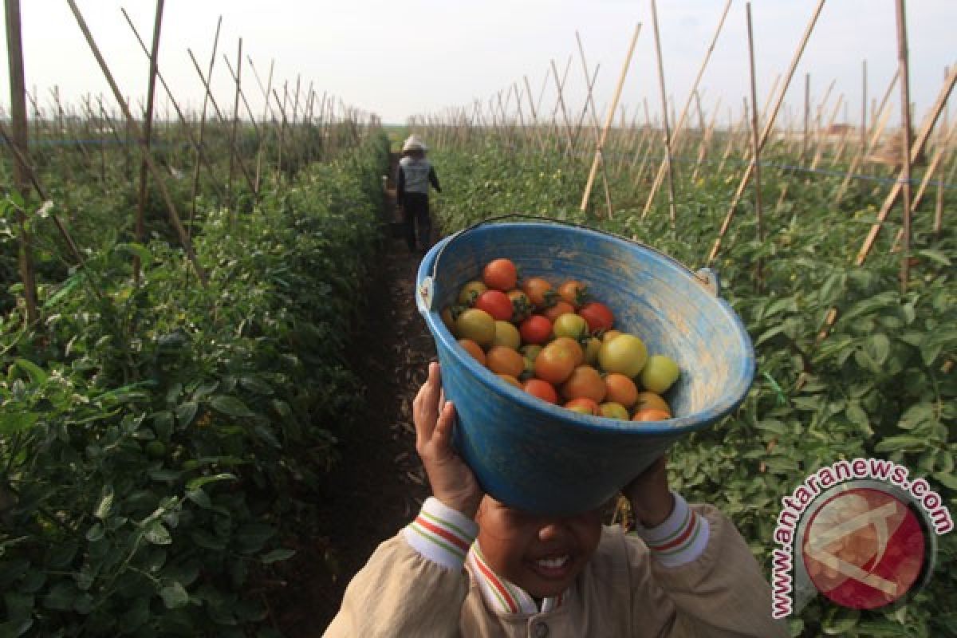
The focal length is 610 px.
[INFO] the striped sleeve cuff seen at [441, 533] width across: 5.8 cm
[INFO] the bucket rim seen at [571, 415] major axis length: 27.9 cm
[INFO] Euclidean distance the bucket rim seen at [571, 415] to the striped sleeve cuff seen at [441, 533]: 18.5 cm
